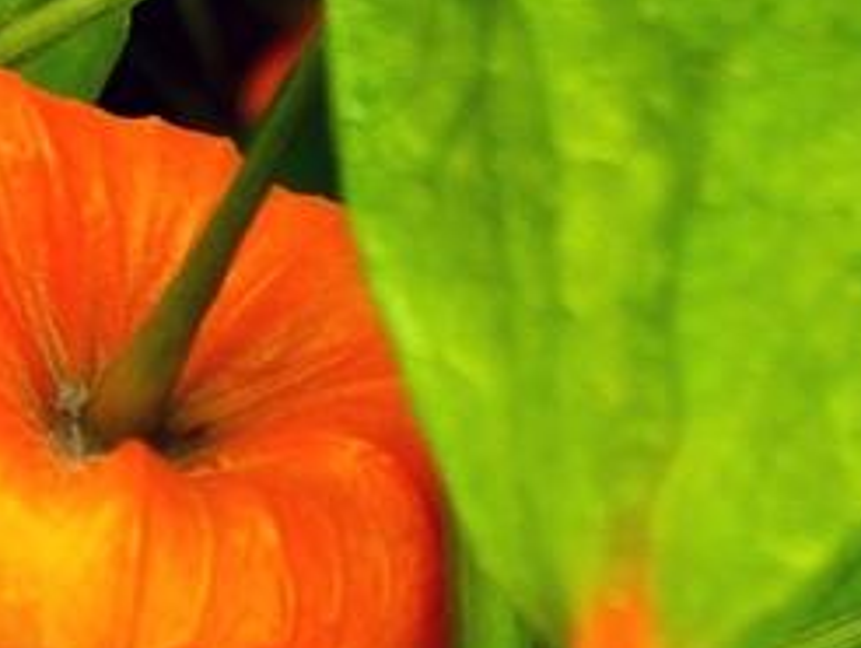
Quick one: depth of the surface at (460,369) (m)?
Somewhere near 0.218 m.

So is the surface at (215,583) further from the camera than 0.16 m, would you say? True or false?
True

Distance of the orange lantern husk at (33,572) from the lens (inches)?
9.7 in.

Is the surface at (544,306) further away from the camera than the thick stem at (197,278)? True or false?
False

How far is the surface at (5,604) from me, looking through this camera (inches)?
Looks like 9.6 in.

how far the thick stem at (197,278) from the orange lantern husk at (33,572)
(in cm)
roughly 2.3 cm

